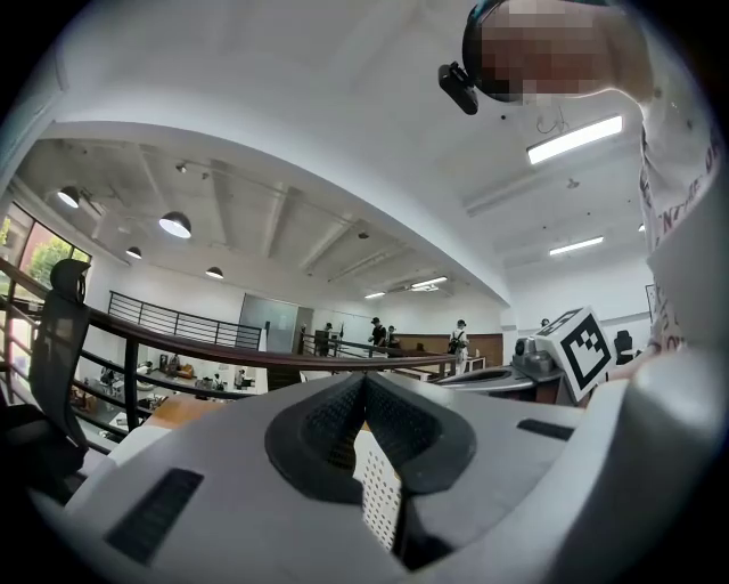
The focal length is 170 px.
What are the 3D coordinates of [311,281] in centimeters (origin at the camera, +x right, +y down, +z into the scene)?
(-196.5, -31.6, 660.3)

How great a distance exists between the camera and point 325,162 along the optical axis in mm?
1136

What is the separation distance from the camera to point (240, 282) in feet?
17.71

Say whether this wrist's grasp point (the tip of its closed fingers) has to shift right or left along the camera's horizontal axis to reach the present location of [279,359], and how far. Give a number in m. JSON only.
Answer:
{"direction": "left", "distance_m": 0.441}

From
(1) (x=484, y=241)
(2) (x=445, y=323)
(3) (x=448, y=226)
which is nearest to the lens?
(3) (x=448, y=226)

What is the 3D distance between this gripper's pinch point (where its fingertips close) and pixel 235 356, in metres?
0.90

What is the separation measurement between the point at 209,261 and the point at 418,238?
6.63 m

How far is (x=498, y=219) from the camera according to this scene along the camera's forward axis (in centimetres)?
279.0

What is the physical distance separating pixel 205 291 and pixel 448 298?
8415mm

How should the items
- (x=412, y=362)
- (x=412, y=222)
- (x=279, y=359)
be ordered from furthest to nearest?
(x=412, y=222) > (x=412, y=362) > (x=279, y=359)

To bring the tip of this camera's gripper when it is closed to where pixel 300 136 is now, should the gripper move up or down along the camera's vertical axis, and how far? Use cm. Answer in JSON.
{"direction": "up", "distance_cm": 127.3}

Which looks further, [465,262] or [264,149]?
[465,262]

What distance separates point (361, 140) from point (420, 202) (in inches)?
38.31

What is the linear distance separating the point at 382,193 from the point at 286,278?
573.5 centimetres

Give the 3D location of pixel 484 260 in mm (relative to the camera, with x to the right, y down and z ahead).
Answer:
(2392, -555, 2897)

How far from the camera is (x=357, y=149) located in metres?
1.41

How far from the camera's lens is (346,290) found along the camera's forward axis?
654.8cm

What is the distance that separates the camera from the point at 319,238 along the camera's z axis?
4.76 m

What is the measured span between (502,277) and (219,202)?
291.08 inches

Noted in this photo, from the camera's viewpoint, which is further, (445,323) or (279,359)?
(445,323)

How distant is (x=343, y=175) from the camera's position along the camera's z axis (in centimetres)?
121.2

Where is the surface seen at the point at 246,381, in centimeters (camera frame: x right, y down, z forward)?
(-403.8, 325.5, 495.7)

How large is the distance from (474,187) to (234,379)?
8.35 meters

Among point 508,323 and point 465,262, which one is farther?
point 508,323

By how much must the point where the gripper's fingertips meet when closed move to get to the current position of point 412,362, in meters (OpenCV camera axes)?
(0.427, 0.565, 1.247)

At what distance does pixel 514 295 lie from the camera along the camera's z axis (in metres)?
3.91

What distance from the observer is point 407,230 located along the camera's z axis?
5.193 ft
